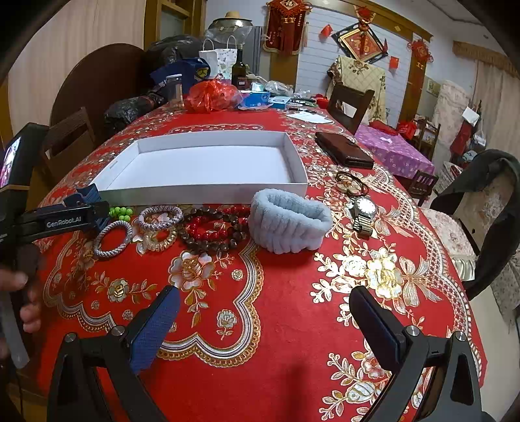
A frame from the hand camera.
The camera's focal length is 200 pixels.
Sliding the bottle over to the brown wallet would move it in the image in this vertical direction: down.
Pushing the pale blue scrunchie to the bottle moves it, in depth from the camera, farther
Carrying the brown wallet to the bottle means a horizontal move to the left in the frame.
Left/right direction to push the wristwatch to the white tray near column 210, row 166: left.
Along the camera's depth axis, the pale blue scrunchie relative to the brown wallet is closer.
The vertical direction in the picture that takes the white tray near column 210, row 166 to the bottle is up.
